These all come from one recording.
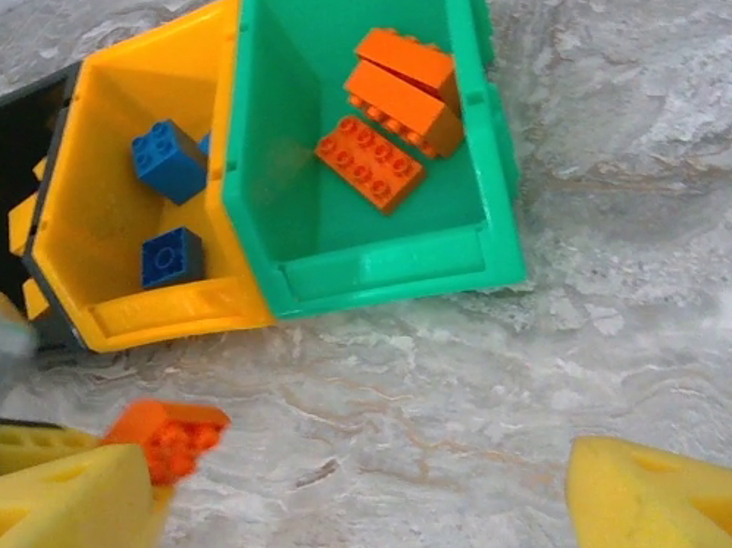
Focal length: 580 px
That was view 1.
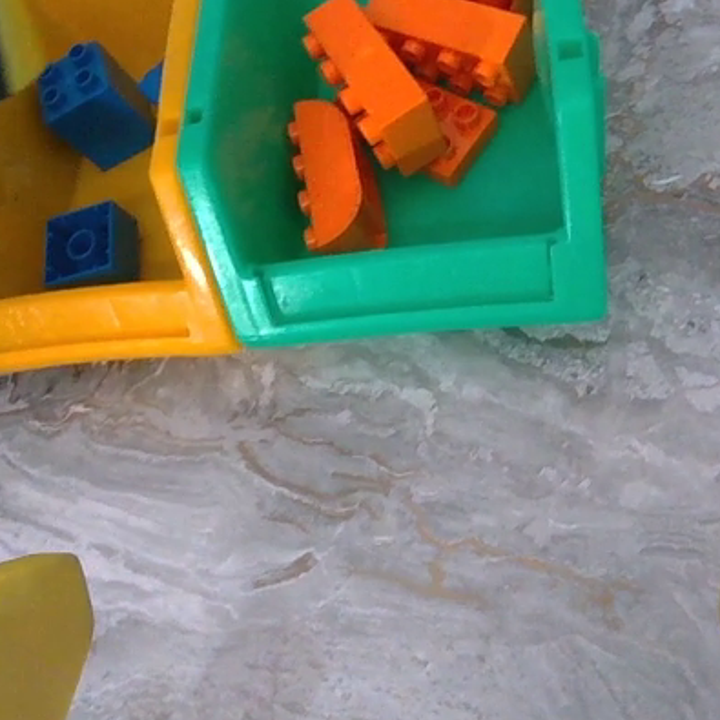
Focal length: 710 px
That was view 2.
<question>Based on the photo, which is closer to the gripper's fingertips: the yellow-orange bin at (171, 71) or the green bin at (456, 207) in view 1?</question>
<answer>green bin</answer>
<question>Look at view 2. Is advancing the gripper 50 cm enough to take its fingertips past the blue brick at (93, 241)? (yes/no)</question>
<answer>Yes.</answer>
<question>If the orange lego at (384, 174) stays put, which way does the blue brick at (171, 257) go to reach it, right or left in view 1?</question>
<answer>right</answer>
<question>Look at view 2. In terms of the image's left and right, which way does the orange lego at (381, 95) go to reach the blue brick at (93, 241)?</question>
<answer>left</answer>
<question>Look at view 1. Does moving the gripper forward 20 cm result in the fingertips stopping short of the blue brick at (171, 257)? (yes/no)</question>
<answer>Yes.</answer>
